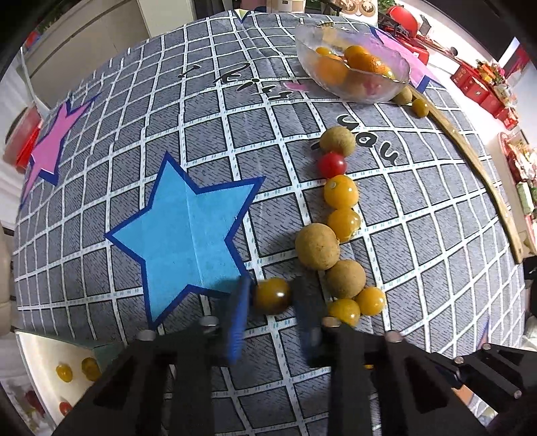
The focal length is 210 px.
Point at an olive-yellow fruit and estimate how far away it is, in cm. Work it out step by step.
Location: (315, 242)
Edge pixels: (317, 223), (317, 270)
Span in pixels = 270 - 223 = 47 px
Actual span ~ 2.6 cm
Depth = focal length * actual span / span in pixels = 210 * 2.6 / 47 = 11.6 cm
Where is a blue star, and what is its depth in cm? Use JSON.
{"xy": [180, 239], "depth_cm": 13.2}
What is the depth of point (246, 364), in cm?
11.3
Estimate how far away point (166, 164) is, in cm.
14.6
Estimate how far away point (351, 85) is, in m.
0.14
